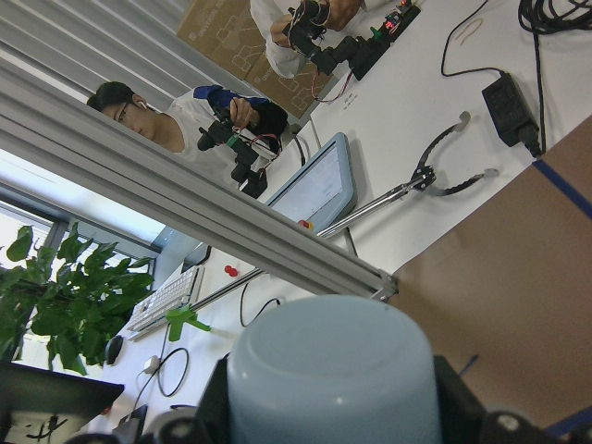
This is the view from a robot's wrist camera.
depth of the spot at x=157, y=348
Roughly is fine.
Maybe 127 cm.
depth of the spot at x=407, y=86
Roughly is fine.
Maybe 86 cm.
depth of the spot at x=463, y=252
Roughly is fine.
Maybe 50 cm.
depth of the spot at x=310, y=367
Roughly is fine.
Maybe 11 cm.
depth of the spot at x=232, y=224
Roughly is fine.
Maybe 43 cm.
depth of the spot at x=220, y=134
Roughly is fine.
Maybe 114 cm.
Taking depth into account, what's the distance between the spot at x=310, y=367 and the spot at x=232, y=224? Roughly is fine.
They're about 33 cm apart.
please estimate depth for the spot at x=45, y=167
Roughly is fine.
About 37 cm.
